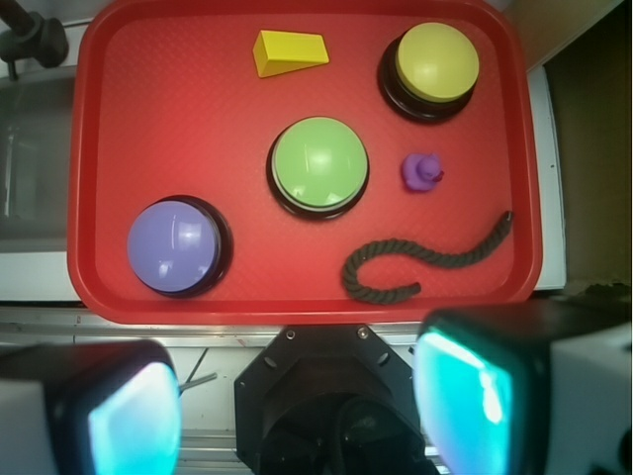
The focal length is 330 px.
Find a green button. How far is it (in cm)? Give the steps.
Location: (317, 163)
Endpoints: (318, 117), (318, 218)
Span in pixels = 218 − 117 = 101 px
Real span ≈ 7.9 cm
Depth = focal length × real span / span in pixels = 330 × 7.9 / 101 = 25.8 cm
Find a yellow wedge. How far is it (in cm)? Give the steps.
Location: (288, 52)
Endpoints: (254, 56), (322, 40)
Span in pixels = √((322 − 254)² + (56 − 40)²) = 70 px
Real span ≈ 6.4 cm
Depth = focal length × real span / span in pixels = 330 × 6.4 / 70 = 30.2 cm
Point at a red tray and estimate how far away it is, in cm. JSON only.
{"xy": [99, 148], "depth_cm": 28.2}
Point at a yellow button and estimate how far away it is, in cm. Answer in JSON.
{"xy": [436, 62], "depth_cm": 26.3}
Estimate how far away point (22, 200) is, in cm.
28.8
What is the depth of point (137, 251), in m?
0.231
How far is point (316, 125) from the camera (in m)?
0.254
